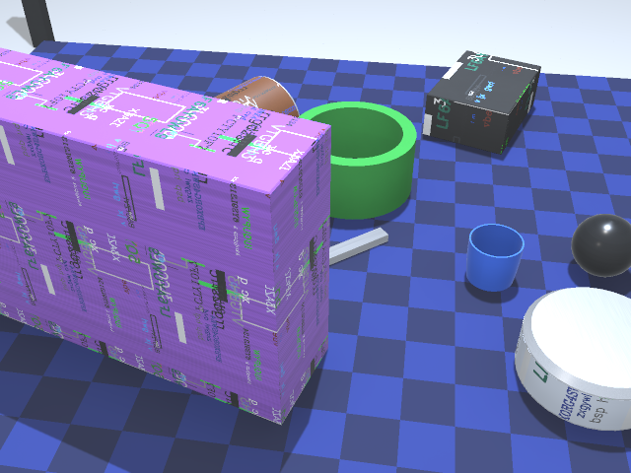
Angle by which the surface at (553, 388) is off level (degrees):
90°
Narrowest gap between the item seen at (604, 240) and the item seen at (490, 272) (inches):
1.5 inches
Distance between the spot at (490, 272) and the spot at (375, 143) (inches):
6.8 inches
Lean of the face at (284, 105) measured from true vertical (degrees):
40°
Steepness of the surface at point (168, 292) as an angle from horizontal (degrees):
90°
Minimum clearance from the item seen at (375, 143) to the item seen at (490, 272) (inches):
3.1 inches
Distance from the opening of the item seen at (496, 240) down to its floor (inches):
1.1 inches
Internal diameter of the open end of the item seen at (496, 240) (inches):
1.3 inches
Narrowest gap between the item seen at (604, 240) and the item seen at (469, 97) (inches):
5.1 inches
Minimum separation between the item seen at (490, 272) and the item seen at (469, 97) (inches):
5.5 inches
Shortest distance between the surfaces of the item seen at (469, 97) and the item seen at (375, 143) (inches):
2.1 inches
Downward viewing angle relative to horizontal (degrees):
39°
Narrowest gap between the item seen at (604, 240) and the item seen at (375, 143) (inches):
5.0 inches
